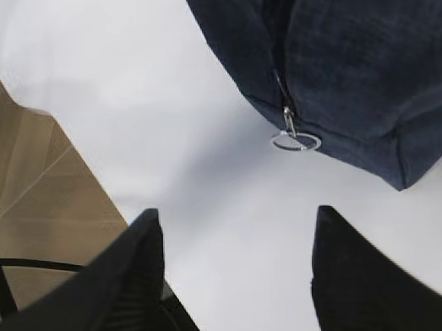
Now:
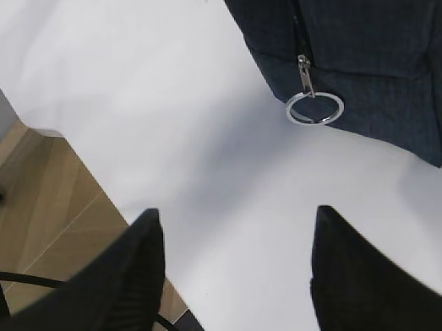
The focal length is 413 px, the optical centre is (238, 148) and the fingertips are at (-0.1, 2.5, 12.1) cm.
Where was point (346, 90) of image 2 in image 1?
[323, 136]
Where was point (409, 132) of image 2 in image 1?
[376, 168]
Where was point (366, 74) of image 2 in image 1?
[341, 135]
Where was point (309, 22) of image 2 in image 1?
[294, 94]
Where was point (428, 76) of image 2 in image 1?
[394, 139]
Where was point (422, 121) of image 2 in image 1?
[387, 166]
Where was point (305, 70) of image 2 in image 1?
[289, 117]
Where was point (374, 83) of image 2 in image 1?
[348, 140]
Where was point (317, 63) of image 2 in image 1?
[299, 116]
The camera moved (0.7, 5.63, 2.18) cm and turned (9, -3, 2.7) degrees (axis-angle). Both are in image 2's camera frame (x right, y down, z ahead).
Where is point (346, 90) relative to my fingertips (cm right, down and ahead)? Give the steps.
In image 1: (323, 136)
Lens distortion: small
Corrected for the turn = (323, 136) rotated by (-9, 3, -2.7) degrees = (347, 197)
Shift in y = 197 - 90 = 107 px
Pixels from centre = 197 - 148 = 49 px
Depth = (focal length × move down - pixels from centre × move ahead) / shift = (413 × 5.63 - 49 × 2.18) / 107 = (2325.19 - 106.82) / 107 = 2218.37 / 107 = 20.7 cm
Right of the camera = (x - centre x) × depth / focal length = (346 - 238) × 20.7 / 413 = 5.4 cm
Down from the camera = (y - centre y) × depth / focal length = (90 - 148) × 20.7 / 413 = -2.9 cm
From the fingertips = (right, down, depth) - fingertips = (5.4, -2.9, 20.7) - (-0.1, 2.5, 12.1) = (5.5, -5.4, 8.6) cm
Is that point where the fingertips would close? no
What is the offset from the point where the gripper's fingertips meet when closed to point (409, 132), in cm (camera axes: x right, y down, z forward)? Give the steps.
In image 1: (376, 168)
Lens distortion: small
Corrected for the turn = (376, 168) rotated by (-9, 3, -2.7) degrees = (406, 228)
Shift in y = 228 - 132 = 96 px
Pixels from centre = 228 - 148 = 80 px
Depth = (focal length × move down - pixels from centre × move ahead) / shift = (413 × 5.63 - 80 × 2.18) / 96 = (2325.19 - 174.4) / 96 = 2150.79 / 96 = 22.4 cm
Right of the camera = (x - centre x) × depth / focal length = (409 - 238) × 22.4 / 413 = 9.3 cm
Down from the camera = (y - centre y) × depth / focal length = (132 - 148) × 22.4 / 413 = -0.9 cm
From the fingertips = (right, down, depth) - fingertips = (9.3, -0.9, 22.4) - (-0.1, 2.5, 12.1) = (9.4, -3.4, 10.3) cm
Is that point where the fingertips would close? no
